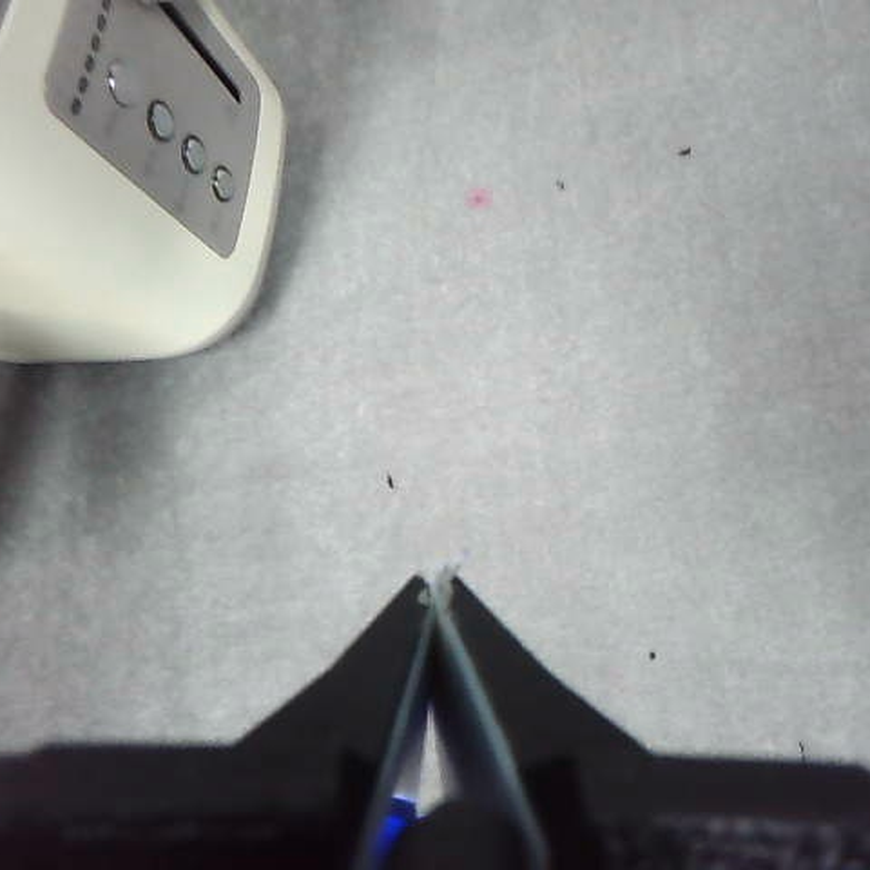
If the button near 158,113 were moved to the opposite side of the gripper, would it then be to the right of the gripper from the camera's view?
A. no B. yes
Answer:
B
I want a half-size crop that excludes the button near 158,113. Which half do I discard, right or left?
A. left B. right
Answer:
A
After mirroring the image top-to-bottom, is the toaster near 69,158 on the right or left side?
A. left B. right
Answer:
A
